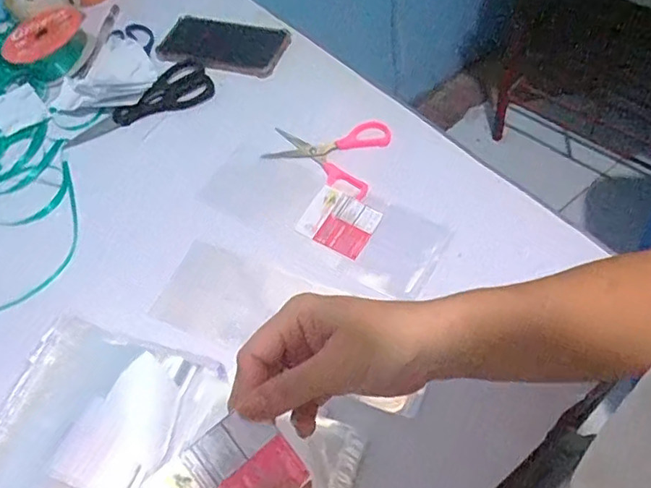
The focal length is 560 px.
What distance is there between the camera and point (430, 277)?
20.07 inches

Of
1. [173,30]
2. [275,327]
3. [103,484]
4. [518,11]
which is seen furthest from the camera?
[518,11]

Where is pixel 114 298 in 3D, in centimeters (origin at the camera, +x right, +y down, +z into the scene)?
(-20.9, 5.4, 55.4)

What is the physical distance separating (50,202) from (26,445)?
29.4 cm

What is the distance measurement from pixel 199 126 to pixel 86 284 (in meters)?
0.23

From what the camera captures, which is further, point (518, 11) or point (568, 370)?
point (518, 11)

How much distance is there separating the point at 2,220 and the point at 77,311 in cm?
17.4

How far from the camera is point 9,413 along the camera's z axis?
0.49 meters

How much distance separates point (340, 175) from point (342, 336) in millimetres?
294

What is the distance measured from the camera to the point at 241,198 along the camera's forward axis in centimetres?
60.0

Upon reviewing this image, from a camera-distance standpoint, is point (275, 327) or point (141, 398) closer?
point (275, 327)

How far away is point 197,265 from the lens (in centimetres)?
56.6

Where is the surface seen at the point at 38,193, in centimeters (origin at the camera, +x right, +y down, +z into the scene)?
(-33.1, -5.8, 64.6)

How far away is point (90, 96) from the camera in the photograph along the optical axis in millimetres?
703

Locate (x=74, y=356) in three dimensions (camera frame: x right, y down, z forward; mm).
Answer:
(-221, 99, 494)

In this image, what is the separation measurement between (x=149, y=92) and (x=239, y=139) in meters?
0.14

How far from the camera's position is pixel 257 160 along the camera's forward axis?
0.62m

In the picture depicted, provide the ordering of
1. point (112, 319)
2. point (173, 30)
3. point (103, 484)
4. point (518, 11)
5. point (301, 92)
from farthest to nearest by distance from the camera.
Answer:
point (518, 11)
point (173, 30)
point (301, 92)
point (112, 319)
point (103, 484)

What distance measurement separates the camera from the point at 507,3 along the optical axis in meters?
1.23

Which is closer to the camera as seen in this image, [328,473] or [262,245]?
[328,473]

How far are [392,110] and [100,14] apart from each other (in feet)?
1.57

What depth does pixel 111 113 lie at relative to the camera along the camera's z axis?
2.249 feet

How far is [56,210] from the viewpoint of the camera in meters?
0.63
